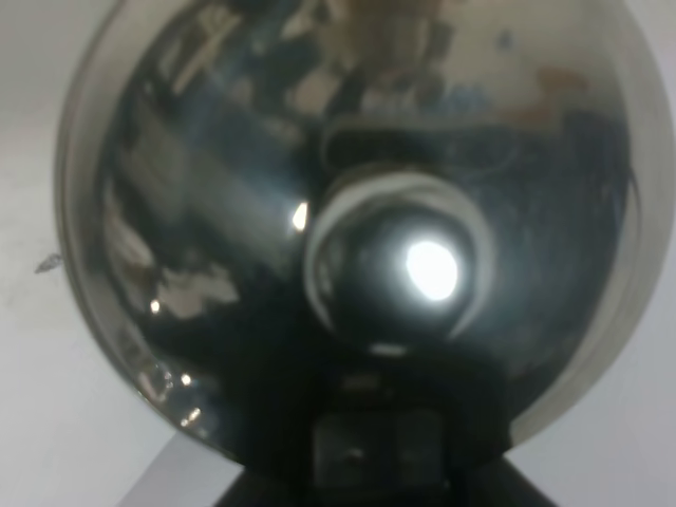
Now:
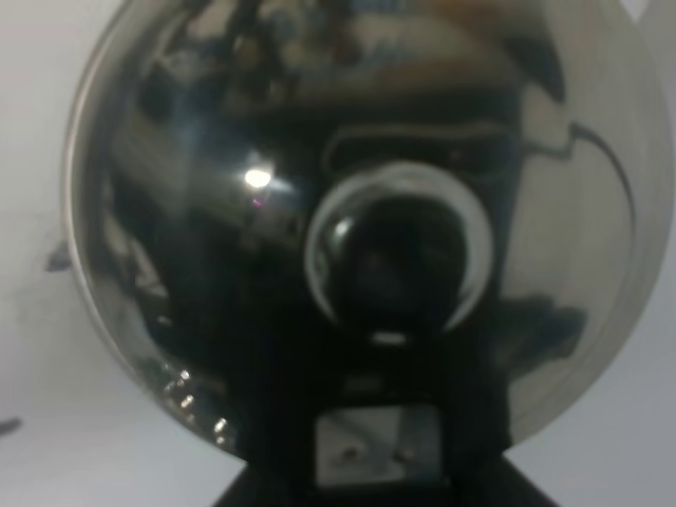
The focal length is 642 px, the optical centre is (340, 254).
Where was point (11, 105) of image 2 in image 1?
[26, 158]
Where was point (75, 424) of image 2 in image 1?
[9, 359]
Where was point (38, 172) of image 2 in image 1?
[32, 197]
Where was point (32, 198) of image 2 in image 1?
[22, 213]
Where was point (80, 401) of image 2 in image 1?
[17, 343]
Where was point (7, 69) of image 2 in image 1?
[30, 137]
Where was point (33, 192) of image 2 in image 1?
[24, 209]
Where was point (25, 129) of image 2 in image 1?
[31, 171]
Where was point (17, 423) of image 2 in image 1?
out of view
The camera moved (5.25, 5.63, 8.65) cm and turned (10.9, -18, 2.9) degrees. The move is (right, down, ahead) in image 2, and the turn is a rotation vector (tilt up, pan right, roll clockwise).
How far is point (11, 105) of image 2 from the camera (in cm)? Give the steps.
In image 1: (26, 158)
Lens distortion: small
With the camera's turn undone = (26, 158) rotated by (-10.9, 18, -2.9) degrees = (250, 294)
Parallax in x = 250 - 11 = 239 px
Pixels from centre = 250 - 340 = -90 px
Depth = (focal length × move right - pixels from centre × move ahead) / parallax = (642 × 5.25 - (-90) × 8.65) / 239 = (3370.5 - (-778.5)) / 239 = 4149 / 239 = 17.4 cm
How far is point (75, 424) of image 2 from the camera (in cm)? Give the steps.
In image 1: (9, 359)
Lens distortion: small
With the camera's turn undone = (9, 359) rotated by (-10.9, 18, -2.9) degrees = (234, 484)
Parallax in x = 234 - 75 = 159 px
Pixels from centre = 234 - 340 = -106 px
Depth = (focal length × move right - pixels from centre × move ahead) / parallax = (642 × 5.25 - (-106) × 8.65) / 159 = (3370.5 - (-916.9)) / 159 = 4287.4 / 159 = 27.0 cm
